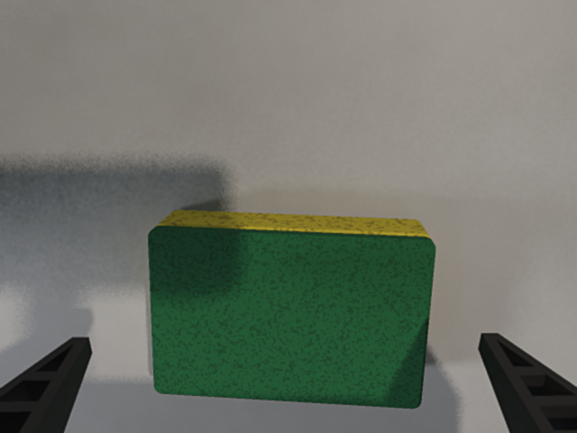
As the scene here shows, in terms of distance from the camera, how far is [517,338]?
201mm

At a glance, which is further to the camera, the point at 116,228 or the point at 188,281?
the point at 116,228

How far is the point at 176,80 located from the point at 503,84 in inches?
4.26

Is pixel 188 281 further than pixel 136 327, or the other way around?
pixel 136 327

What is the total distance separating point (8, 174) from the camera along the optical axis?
0.198 m

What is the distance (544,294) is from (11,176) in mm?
196

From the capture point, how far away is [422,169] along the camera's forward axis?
18.8 cm

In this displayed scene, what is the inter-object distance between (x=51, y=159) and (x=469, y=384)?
0.174 m

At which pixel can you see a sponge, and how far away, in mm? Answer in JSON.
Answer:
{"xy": [290, 307], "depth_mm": 173}

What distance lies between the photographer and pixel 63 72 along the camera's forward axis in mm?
188

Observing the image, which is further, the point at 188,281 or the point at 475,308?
the point at 475,308

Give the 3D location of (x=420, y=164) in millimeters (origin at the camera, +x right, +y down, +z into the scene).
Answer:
(45, -18, 188)

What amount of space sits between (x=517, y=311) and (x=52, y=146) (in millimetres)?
176

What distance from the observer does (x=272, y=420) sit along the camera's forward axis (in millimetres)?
216

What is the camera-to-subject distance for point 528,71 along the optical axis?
0.178m

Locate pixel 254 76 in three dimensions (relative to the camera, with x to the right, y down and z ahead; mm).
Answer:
(-11, -47, 184)

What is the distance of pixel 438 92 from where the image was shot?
0.595 ft

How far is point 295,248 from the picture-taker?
0.169 meters
